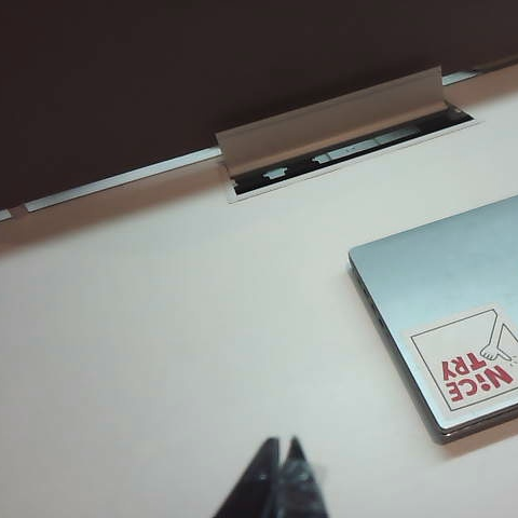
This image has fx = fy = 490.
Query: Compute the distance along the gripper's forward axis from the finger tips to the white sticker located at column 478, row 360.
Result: The approach depth from the fingertips to the white sticker located at column 478, row 360 is about 23.8 cm.
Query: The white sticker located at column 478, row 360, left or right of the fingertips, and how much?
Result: To line the gripper up with the white sticker located at column 478, row 360, it needs to move 12.4 cm to the right.
